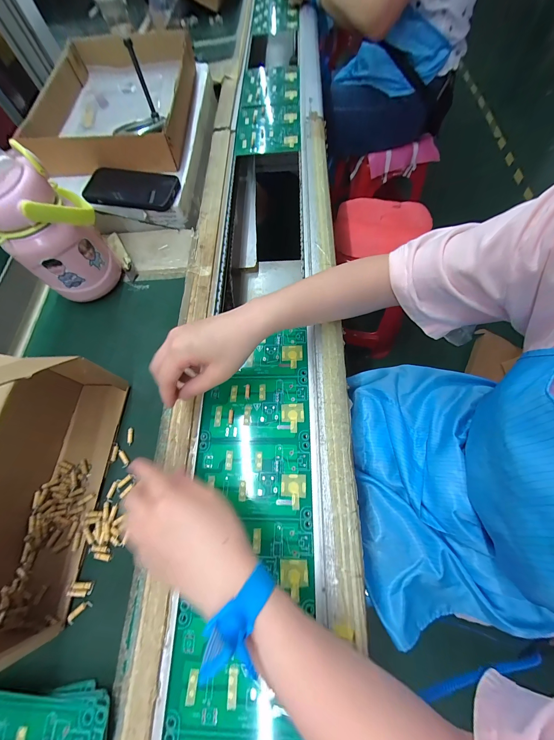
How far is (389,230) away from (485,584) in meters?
0.837

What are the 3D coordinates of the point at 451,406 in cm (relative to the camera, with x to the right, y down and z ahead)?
(29.7, 6.6, 44.5)

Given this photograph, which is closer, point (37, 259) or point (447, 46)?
point (37, 259)

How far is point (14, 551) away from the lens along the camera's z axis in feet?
0.901

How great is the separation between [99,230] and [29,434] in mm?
344

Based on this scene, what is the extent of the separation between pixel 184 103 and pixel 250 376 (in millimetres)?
566

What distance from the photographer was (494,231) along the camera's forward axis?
24.1 centimetres

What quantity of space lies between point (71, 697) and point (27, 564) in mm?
126

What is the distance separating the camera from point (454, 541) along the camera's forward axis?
0.348 metres

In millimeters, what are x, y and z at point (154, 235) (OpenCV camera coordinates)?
(-205, -221, 460)

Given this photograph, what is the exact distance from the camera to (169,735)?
226 millimetres

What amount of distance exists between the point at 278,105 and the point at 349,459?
0.735m

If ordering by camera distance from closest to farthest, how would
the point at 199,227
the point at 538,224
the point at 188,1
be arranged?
the point at 538,224, the point at 199,227, the point at 188,1

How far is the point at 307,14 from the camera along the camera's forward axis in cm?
77.3

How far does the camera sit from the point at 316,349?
358 millimetres

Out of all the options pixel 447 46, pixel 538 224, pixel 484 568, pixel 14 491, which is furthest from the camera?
pixel 447 46

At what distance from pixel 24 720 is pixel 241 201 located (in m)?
0.817

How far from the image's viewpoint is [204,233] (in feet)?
1.501

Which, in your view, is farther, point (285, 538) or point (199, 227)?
point (199, 227)

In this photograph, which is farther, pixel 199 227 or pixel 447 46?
pixel 447 46

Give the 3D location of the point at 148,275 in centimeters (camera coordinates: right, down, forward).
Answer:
(-20.4, -14.6, 43.3)

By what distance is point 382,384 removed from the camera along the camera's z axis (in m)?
0.465

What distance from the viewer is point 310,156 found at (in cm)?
50.8
